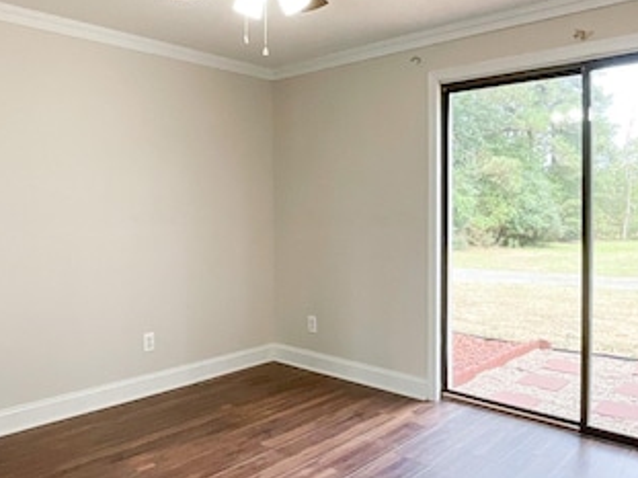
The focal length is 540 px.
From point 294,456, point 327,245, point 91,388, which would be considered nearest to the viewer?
point 294,456

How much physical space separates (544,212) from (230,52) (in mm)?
2504

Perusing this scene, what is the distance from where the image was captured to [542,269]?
335 cm

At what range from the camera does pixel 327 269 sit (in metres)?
4.29

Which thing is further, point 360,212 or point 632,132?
point 360,212

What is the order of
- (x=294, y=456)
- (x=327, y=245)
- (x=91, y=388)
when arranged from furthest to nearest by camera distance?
(x=327, y=245) > (x=91, y=388) > (x=294, y=456)

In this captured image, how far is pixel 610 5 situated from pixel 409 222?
1.71m

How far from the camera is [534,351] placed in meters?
3.68

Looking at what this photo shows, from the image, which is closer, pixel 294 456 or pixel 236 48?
pixel 294 456

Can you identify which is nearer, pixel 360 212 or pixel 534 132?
pixel 534 132

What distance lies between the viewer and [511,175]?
3.45 meters

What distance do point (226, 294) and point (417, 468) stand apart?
2.15 meters

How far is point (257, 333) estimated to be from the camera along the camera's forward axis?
4.57m

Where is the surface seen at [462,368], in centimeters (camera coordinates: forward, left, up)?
(378, -100, -90)

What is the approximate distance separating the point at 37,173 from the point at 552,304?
324 cm

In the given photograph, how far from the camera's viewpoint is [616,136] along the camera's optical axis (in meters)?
3.01

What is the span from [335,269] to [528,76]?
1922 millimetres

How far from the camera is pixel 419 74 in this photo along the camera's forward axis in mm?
3684

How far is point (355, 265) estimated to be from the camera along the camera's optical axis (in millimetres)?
4096

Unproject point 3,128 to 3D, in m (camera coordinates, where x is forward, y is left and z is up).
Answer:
(3.13, 1.83, 0.64)

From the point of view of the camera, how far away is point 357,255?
4080 mm

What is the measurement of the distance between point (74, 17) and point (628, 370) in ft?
12.7

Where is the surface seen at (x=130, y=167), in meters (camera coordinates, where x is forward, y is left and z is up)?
(3.72, 1.30, 0.50)
